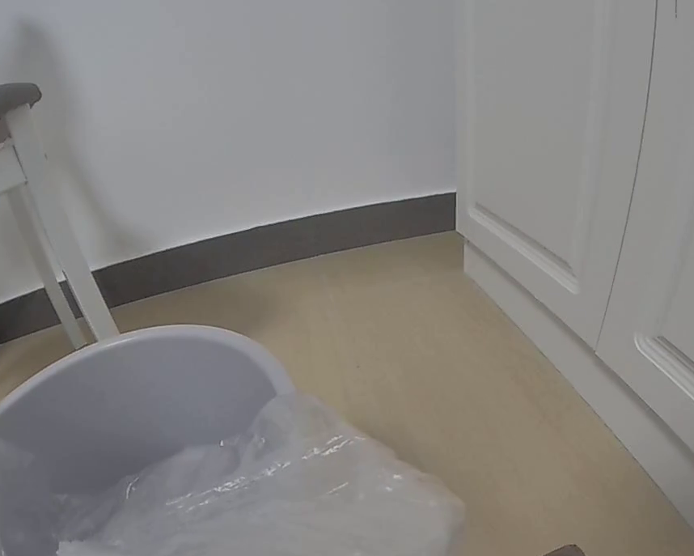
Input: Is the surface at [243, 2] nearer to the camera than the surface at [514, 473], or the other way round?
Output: The surface at [514, 473]
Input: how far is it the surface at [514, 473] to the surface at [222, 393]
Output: 31.6 centimeters
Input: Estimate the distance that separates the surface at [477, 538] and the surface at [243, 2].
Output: 89.7 centimeters
